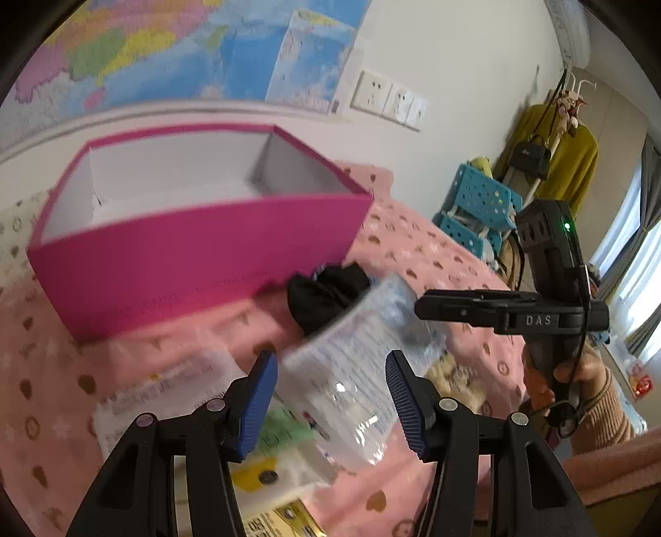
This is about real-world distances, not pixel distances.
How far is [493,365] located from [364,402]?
223mm

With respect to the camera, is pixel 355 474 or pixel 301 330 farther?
pixel 301 330

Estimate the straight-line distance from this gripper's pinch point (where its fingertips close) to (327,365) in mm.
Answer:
42

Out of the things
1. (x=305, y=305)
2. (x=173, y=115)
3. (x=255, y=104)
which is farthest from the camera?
(x=255, y=104)

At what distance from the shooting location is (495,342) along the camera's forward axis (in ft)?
1.006

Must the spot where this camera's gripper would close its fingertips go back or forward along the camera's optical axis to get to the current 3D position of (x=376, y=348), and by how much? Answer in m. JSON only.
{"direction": "forward", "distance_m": 0.059}

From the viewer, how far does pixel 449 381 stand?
241 millimetres

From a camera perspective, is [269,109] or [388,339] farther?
[269,109]

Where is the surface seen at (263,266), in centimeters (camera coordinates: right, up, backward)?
(-6.4, 2.2, -23.5)

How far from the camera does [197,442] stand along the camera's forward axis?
5.6 cm

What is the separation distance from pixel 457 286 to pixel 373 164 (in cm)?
36.9

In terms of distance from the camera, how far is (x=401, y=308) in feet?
0.725

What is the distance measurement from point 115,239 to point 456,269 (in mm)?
477

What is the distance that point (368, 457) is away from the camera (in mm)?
146

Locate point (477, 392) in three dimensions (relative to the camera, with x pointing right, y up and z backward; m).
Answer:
(0.168, -0.117, -0.240)

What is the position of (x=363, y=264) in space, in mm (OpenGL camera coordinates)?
(44, 34, -346)

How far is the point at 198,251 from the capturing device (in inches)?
6.97

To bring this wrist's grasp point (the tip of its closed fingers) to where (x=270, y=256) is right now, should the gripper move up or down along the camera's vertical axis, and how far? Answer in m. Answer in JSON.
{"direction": "up", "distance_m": 0.066}

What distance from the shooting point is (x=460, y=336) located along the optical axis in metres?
0.296

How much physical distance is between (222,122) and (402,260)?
36.8cm

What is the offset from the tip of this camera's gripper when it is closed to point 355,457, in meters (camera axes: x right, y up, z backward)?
(0.017, -0.079, -0.016)

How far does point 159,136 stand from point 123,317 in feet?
0.849

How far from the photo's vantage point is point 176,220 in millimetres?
147

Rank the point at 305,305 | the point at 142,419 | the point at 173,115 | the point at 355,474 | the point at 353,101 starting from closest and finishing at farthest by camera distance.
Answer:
the point at 142,419
the point at 355,474
the point at 305,305
the point at 173,115
the point at 353,101

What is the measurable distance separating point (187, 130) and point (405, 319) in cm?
37.5

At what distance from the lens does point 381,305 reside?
21.3cm
